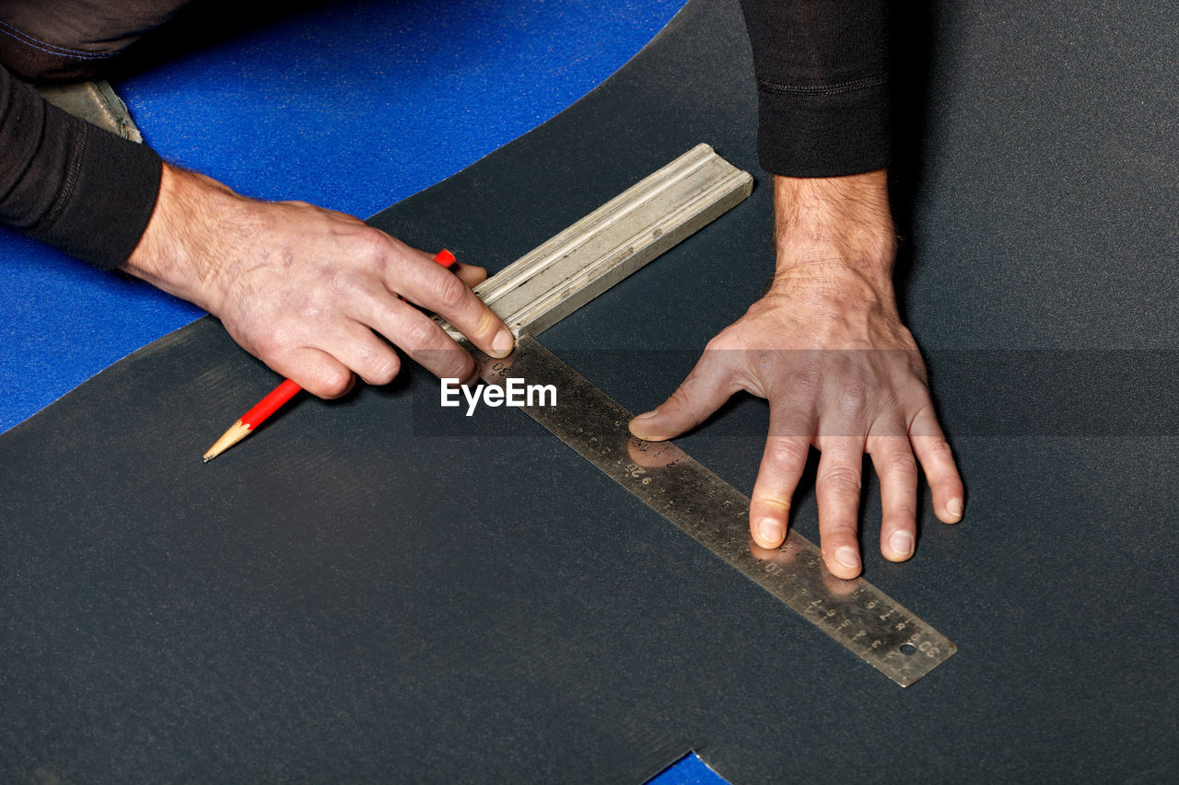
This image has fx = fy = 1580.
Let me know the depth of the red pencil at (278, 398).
87 centimeters
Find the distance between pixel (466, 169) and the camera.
103 centimeters
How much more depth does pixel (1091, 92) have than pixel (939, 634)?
26 centimeters
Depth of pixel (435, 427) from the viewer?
87 centimeters
